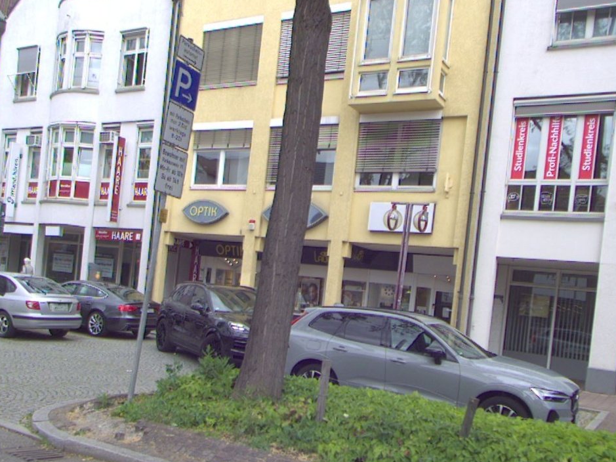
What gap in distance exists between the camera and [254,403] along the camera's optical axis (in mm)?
6726

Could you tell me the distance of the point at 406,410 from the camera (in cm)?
632

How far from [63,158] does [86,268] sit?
4330 millimetres

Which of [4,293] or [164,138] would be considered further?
[4,293]

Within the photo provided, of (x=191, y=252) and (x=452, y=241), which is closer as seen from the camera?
(x=452, y=241)

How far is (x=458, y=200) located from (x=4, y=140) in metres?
20.7

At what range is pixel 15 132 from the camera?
28.4 meters

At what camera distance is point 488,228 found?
17.4 meters

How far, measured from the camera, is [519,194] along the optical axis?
17349 millimetres

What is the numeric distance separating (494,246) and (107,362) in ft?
33.7

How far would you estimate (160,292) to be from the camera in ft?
75.7

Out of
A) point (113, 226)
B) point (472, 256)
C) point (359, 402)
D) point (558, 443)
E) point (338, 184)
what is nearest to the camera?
point (558, 443)

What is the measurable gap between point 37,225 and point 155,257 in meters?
6.90

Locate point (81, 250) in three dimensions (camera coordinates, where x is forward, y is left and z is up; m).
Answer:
(29.39, 10.31, -0.87)

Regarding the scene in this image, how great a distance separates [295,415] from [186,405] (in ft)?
4.09

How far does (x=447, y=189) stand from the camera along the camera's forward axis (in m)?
18.1

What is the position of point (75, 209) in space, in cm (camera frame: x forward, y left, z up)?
(2543, 906, 79)

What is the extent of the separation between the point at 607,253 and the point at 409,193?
5510 millimetres

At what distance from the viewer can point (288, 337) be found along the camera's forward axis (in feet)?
24.2

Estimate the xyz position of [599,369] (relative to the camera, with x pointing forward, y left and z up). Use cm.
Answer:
(1547, -705, -323)

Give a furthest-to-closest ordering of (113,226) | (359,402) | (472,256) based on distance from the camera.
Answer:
1. (113,226)
2. (472,256)
3. (359,402)

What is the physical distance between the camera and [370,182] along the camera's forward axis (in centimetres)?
2065

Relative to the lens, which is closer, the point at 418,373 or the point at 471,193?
the point at 418,373
